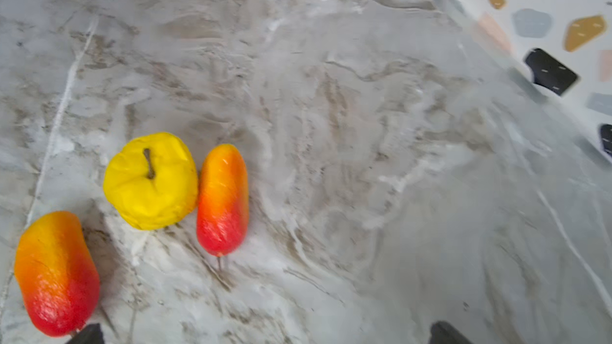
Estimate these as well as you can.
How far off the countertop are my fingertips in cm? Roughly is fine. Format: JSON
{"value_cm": 18}
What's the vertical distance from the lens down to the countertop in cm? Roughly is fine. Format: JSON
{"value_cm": 29}
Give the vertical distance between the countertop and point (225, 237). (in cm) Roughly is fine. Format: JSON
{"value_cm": 3}
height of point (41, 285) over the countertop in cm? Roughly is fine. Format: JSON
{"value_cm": 4}
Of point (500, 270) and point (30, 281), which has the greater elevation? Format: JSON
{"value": "point (30, 281)"}
